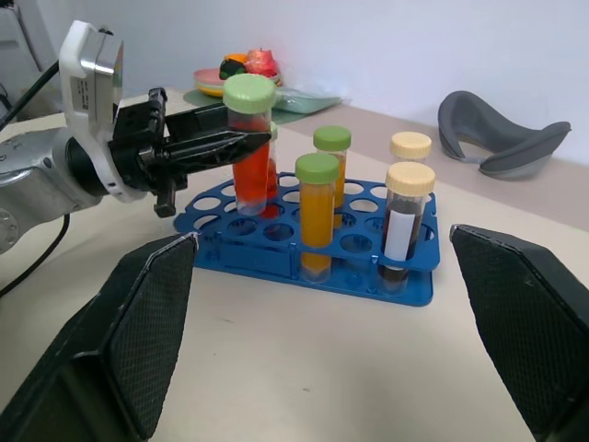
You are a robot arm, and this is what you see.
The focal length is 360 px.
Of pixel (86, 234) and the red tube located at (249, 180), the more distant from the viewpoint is pixel (86, 234).
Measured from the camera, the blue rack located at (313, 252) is 299 mm away.
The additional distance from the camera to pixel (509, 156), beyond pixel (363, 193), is 82 mm.
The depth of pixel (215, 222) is 336 mm.
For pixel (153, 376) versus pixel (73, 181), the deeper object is pixel (73, 181).
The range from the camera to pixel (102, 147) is 227 mm.
